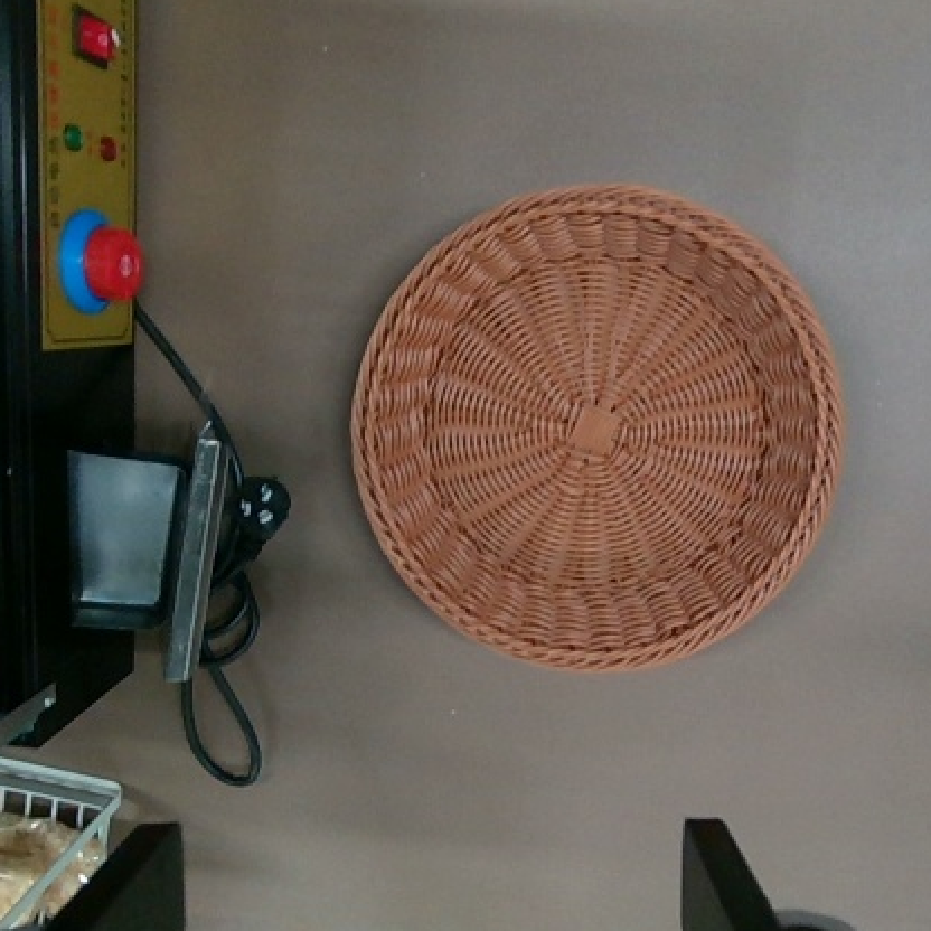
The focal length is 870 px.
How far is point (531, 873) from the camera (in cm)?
63.4
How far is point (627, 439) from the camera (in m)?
0.551
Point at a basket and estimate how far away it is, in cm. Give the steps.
Position in the image: (596, 428)
Opposite edges: (352, 428), (840, 428)
Span in the image = 840 − 352 = 488 px
Actual span ≈ 29.0 cm
Distance = focal length × actual span / span in the image = 870 × 29.0 / 488 = 51.7 cm
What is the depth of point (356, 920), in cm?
64.6
